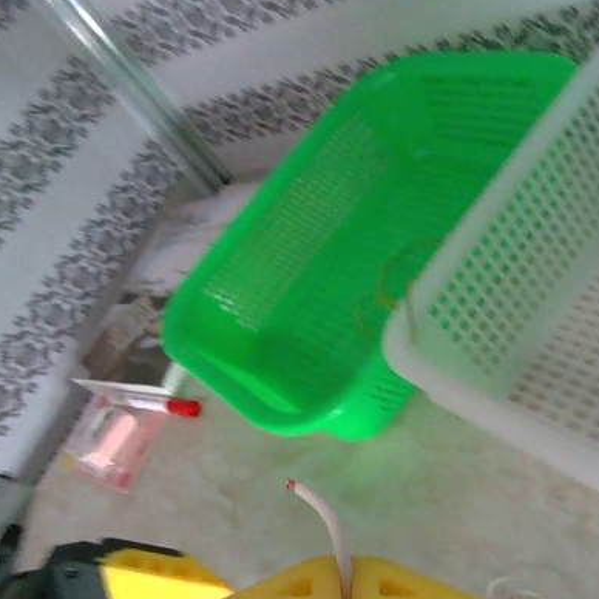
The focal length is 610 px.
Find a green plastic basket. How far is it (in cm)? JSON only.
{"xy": [278, 318], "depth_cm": 61.7}
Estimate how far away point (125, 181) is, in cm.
81.2
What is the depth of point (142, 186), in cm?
83.1
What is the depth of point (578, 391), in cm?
41.4
